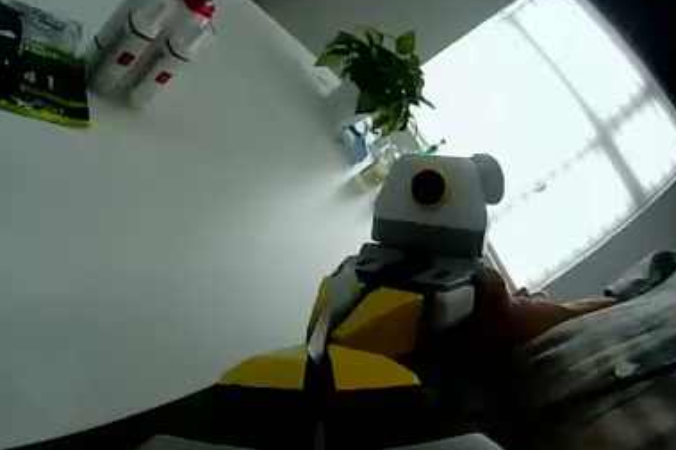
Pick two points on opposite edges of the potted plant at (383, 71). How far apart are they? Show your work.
Real size: about 32.4 cm
Endpoints: (352, 32), (413, 109)
Size in pixels = sqrt((413 - 352)^2 + (109 - 32)^2) = 98 px
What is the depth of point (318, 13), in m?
2.904
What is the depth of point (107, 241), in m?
0.251
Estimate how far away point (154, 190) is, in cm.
32.9
